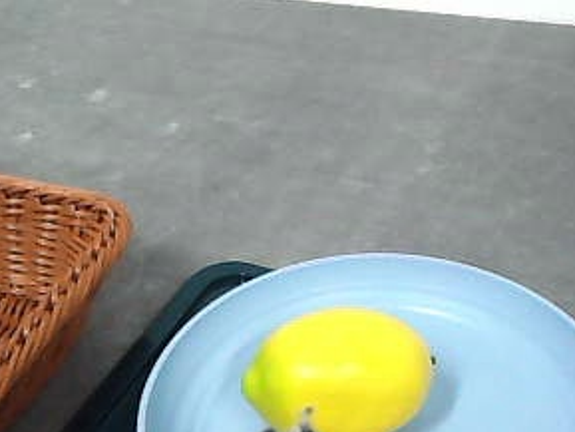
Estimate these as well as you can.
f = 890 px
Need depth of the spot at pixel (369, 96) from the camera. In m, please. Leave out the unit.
0.638
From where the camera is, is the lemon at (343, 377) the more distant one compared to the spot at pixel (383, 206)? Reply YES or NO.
NO
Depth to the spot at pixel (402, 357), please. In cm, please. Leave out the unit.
34.9
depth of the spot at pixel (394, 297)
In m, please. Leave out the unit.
0.429
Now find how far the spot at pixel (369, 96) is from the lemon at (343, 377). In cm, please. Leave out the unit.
33.3
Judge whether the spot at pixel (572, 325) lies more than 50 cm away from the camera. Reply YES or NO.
NO
